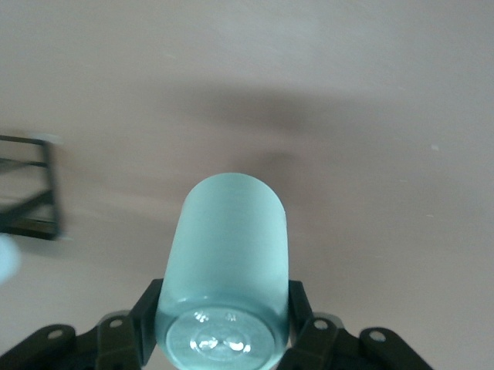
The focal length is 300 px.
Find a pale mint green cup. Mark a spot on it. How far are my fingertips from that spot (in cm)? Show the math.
Where the fingertips would meet: pixel (229, 294), depth ≈ 16.4 cm
Pale mint green cup: pixel (221, 312), depth ≈ 11.2 cm
Ahead = object depth - fingertip depth = 11.2 - 16.4 = -5.2 cm
Right of the fingertips ≈ 0.1 cm
Down from the fingertips ≈ -1.2 cm
Straight-line distance = √(ahead² + right² + down²) = √((-5.2)² + 0.1² + (-1.2)²) = 5.3 cm
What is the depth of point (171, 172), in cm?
34.3
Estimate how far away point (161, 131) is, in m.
0.33
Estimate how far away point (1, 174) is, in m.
0.36
